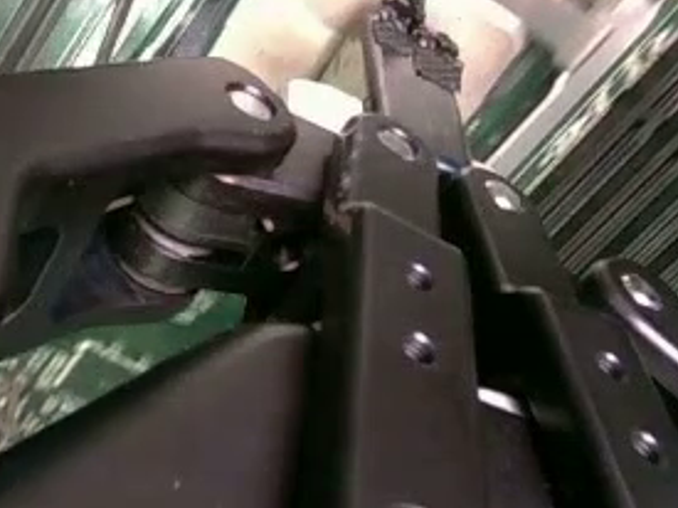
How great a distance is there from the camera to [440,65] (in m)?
0.150

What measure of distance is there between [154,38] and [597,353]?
0.304 feet

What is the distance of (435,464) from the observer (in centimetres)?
7.4

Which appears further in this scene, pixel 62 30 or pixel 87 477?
pixel 62 30

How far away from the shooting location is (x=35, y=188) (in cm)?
8.5

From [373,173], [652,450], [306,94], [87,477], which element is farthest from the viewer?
[306,94]

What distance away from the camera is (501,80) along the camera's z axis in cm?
16.4

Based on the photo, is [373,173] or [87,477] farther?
[373,173]

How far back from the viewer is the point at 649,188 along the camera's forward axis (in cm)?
18.0

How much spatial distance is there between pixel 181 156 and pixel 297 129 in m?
0.027

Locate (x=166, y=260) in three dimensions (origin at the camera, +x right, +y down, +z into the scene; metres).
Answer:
(-0.019, 0.000, 0.110)

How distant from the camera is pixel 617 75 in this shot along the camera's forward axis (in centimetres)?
16.7

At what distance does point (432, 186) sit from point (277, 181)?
1.9 centimetres

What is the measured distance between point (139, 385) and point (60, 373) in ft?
0.443

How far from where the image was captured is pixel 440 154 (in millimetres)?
131

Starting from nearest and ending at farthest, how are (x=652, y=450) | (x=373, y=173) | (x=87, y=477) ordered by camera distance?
(x=87, y=477)
(x=652, y=450)
(x=373, y=173)

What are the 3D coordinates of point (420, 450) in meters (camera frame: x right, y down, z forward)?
(0.006, 0.014, 0.074)

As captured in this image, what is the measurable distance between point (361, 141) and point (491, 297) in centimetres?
2.5

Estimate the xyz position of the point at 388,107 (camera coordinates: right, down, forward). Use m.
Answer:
(0.007, -0.020, 0.133)

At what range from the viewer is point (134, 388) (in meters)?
0.077

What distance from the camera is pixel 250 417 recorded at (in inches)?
3.10

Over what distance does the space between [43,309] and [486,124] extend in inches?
3.71
